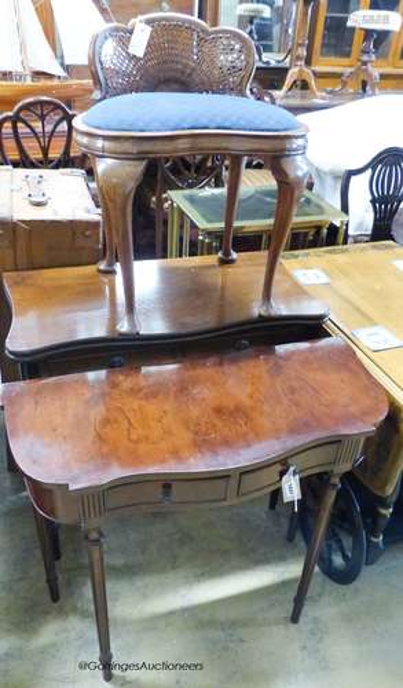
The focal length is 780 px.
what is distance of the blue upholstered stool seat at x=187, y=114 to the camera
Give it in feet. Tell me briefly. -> 5.1 ft, roughly.
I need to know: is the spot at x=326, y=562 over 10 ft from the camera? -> No
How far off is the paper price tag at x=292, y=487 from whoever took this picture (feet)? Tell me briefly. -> Roughly 5.1 ft from the viewpoint.
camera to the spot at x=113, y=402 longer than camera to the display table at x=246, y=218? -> No
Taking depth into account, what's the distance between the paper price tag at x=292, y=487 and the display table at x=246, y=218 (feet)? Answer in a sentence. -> It comes to 4.1 ft.
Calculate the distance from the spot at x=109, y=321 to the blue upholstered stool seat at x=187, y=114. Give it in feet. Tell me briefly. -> Looks like 1.7 ft.
